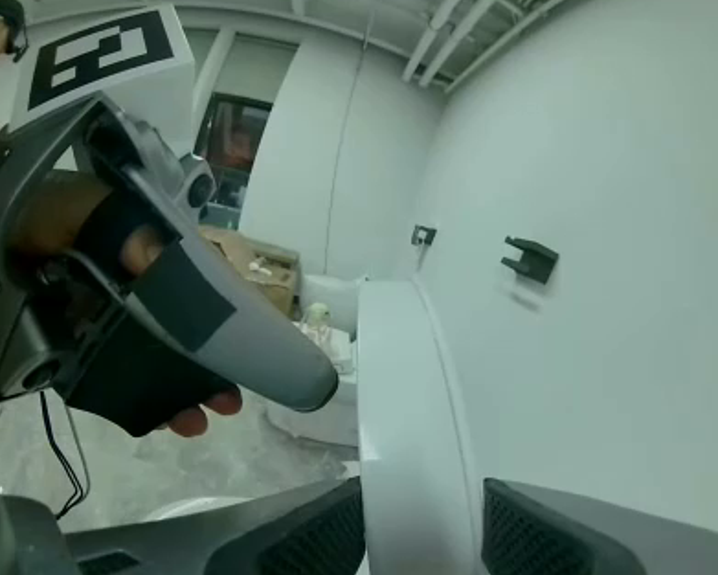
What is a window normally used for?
Letting in light
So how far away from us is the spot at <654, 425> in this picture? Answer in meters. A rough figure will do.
0.3 meters
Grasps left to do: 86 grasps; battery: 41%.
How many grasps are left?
There are 86 grasps left to do.
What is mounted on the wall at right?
It is a small black bracket-like holder with two prongs.
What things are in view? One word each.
Hand, gripper, box, cables, pipes
